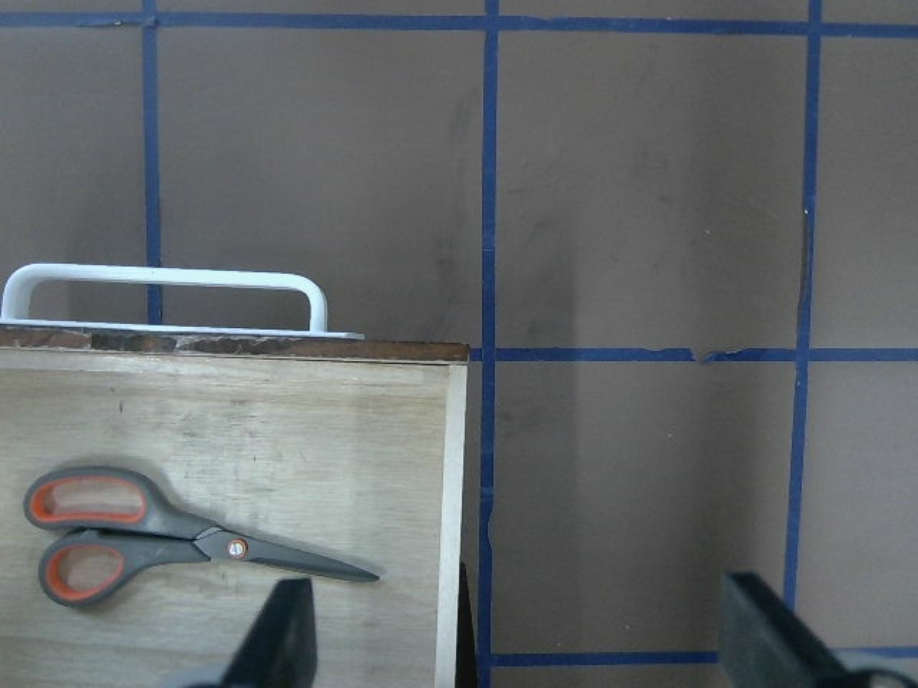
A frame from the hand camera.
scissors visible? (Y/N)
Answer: Y.
